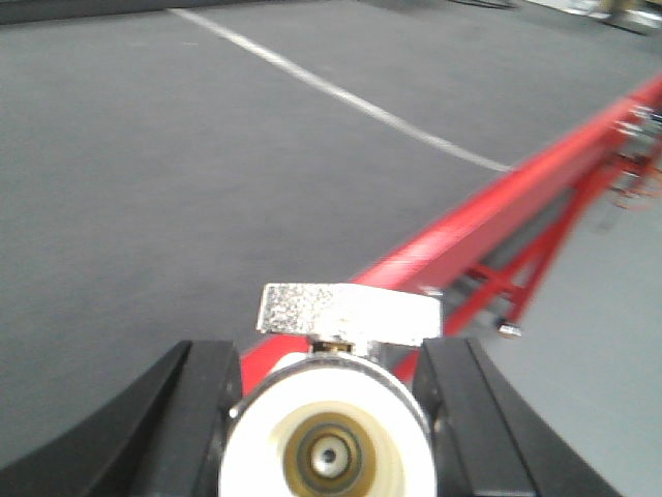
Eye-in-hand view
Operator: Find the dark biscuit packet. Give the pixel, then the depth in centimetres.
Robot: I don't see a dark biscuit packet.
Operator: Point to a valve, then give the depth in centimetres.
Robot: 322,451, 10.2 cm
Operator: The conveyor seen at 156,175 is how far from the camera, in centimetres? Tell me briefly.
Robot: Approximately 62.2 cm.
